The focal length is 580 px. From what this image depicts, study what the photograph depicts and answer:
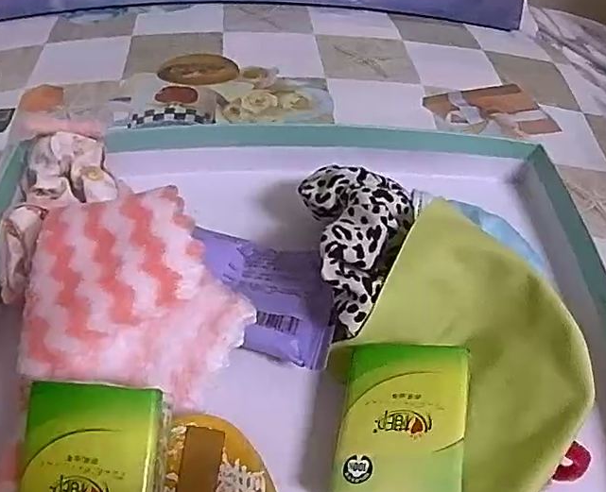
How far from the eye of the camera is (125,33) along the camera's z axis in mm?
406

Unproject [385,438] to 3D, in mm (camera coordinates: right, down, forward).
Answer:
(31, 67, 198)

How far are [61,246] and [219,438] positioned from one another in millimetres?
95

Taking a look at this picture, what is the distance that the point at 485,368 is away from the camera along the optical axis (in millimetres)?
222

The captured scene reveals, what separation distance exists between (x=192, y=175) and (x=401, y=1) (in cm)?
26.6

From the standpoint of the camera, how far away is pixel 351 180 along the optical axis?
0.836 ft

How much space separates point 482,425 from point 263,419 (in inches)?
3.45

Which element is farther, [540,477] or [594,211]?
[594,211]

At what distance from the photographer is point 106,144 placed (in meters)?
0.287

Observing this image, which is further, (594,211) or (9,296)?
(594,211)

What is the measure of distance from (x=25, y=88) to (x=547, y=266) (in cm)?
34.4

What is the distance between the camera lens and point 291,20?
0.432 meters

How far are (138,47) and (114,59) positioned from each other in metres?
0.021

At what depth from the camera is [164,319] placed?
8.05 inches

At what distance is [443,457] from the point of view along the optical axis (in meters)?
0.189

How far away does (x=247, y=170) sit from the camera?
1.025 feet

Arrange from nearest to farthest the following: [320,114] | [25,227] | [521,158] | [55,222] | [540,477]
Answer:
[540,477]
[55,222]
[25,227]
[521,158]
[320,114]

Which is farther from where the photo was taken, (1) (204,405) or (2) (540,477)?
(1) (204,405)

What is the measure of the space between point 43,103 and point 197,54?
0.110m

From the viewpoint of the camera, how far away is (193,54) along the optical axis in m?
0.389

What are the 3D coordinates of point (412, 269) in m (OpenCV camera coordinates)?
(0.042, 0.008, 0.221)

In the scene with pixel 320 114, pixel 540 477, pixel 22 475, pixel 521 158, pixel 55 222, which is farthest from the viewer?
pixel 320 114

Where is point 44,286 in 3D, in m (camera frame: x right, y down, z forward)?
(-0.095, 0.013, 0.201)
